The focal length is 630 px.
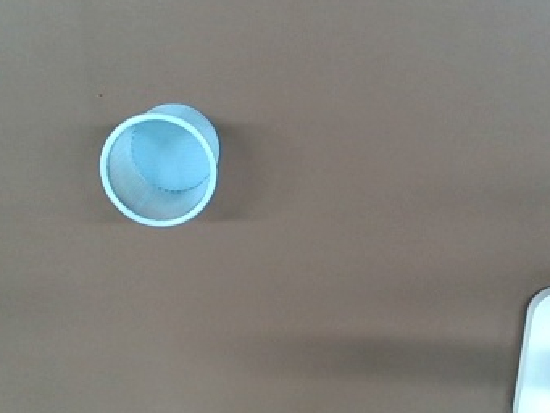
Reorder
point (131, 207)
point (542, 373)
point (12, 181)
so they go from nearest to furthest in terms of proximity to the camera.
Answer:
point (131, 207)
point (12, 181)
point (542, 373)

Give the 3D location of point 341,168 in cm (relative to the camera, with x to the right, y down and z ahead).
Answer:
(6.2, -3.5, 58.7)

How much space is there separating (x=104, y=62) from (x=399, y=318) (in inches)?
14.70

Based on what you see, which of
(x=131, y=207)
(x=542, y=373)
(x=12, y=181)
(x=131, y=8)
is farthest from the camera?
(x=542, y=373)

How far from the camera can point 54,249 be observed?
0.606 metres

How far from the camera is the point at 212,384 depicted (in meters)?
0.647

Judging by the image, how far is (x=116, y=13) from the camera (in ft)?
1.803

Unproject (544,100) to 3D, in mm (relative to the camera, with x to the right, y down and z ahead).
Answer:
(247, -97, 571)

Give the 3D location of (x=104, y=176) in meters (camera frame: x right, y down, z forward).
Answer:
(-0.132, -0.023, 0.488)

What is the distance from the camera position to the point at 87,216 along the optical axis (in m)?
0.598

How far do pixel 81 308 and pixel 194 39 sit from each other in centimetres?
28.5

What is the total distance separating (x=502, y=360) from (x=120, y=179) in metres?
0.428

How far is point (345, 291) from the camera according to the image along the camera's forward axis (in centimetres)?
62.0

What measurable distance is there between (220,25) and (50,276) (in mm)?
291

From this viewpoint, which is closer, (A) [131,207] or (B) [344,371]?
(A) [131,207]

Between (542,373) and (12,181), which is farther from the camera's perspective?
(542,373)

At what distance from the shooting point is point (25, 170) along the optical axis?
0.585m

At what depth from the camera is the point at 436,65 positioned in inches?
22.11

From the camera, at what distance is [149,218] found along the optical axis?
0.510 m

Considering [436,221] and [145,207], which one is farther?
[436,221]

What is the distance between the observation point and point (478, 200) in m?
0.596

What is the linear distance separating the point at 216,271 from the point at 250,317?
0.193 ft

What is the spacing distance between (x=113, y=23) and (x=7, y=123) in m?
0.134
